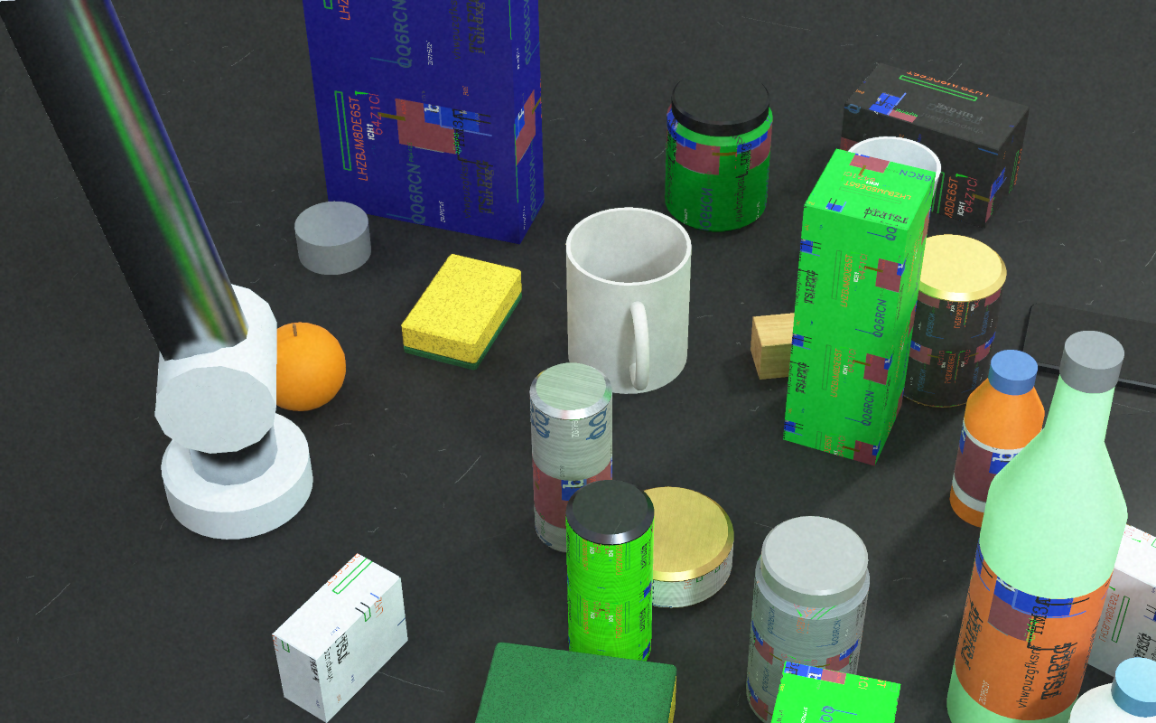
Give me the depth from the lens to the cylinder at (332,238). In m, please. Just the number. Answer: 1.45
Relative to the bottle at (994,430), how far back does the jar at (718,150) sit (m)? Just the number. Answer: 0.25
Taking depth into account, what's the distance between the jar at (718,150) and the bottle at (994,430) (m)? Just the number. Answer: 0.36
